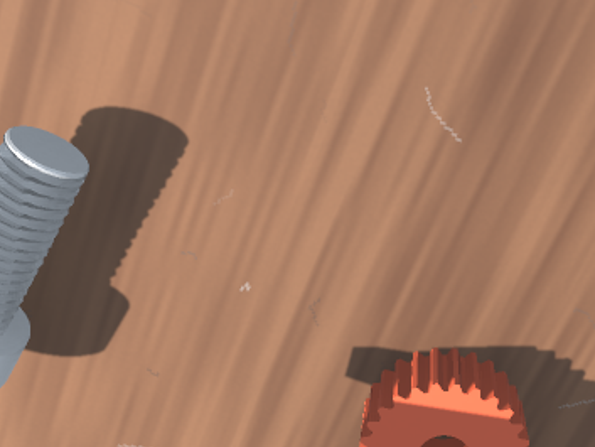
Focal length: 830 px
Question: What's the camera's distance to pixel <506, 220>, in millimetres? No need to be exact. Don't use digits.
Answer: one hundred twenty-five millimetres

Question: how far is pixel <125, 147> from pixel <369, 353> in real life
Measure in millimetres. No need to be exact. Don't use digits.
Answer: fifty millimetres

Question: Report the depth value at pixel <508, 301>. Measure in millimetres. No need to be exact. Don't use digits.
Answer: one hundred twenty-nine millimetres

